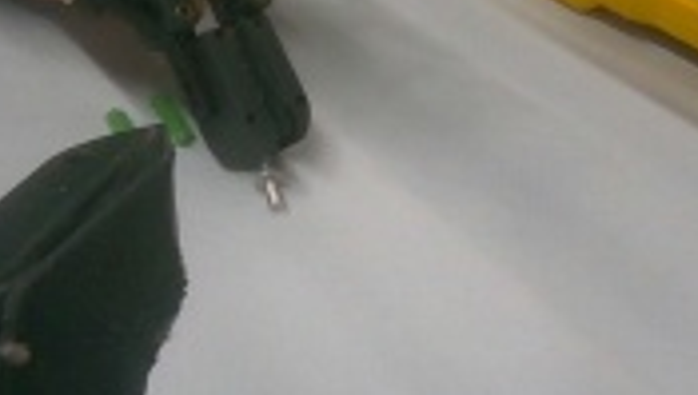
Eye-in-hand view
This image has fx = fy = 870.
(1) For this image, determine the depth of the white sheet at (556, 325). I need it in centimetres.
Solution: 22.7 centimetres
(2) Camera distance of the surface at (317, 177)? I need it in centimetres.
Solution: 27.3 centimetres
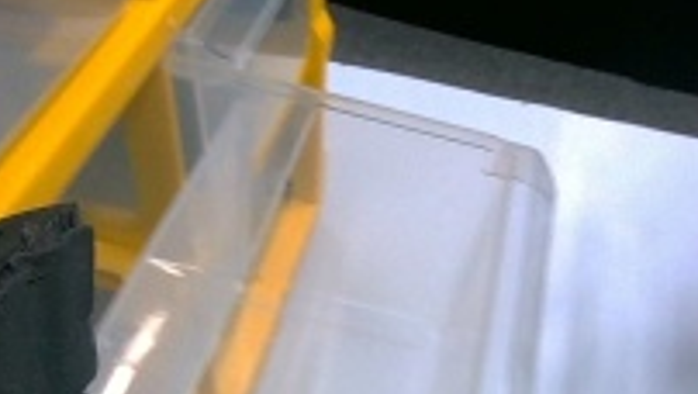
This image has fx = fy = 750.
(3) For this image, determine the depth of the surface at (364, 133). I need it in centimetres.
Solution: 20.2 centimetres
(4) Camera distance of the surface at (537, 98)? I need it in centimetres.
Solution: 133.3 centimetres
